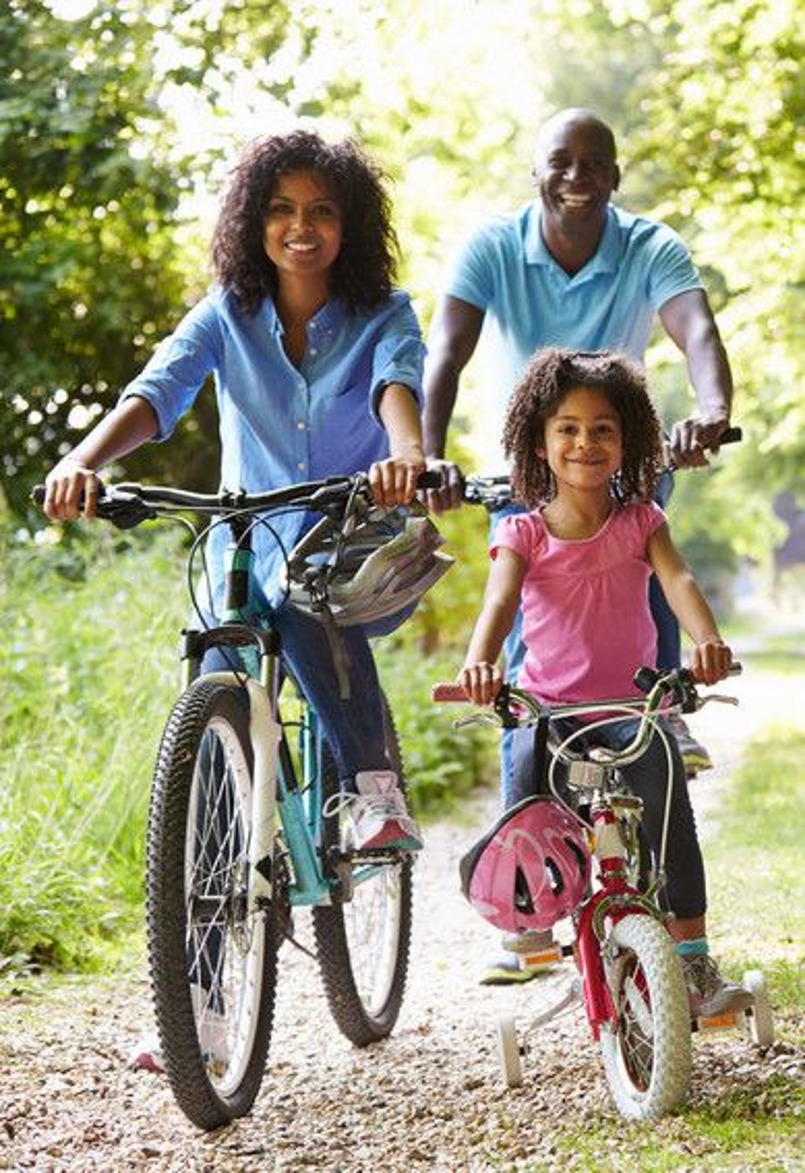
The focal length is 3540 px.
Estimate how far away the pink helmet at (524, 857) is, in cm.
655.5
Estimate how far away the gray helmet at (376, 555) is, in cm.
693.4
